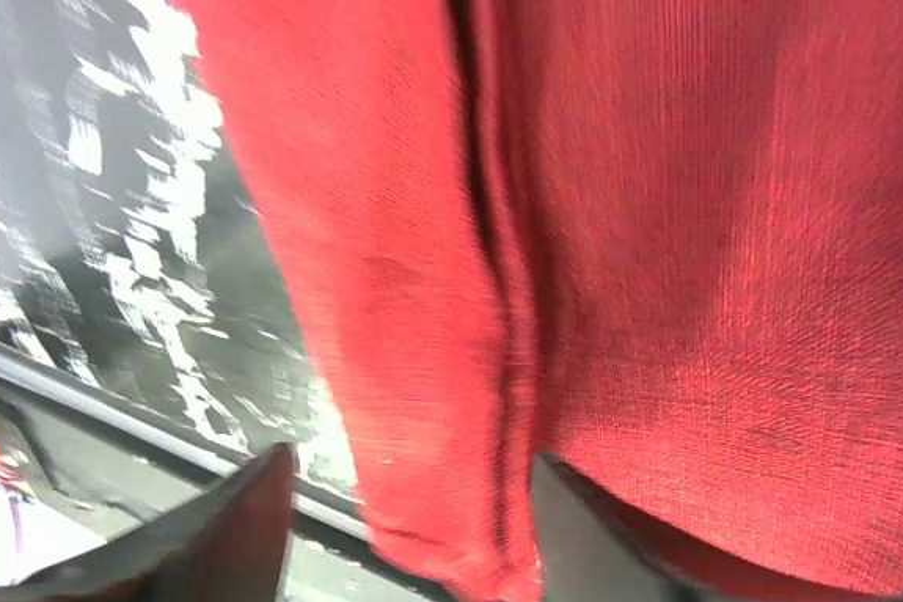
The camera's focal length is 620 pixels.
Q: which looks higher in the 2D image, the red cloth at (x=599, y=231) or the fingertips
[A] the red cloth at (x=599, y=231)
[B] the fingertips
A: A
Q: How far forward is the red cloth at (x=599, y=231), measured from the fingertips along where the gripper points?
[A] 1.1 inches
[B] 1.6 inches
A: A
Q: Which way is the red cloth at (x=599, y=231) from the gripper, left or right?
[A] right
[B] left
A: A
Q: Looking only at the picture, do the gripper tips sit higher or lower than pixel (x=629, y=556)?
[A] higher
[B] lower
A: A
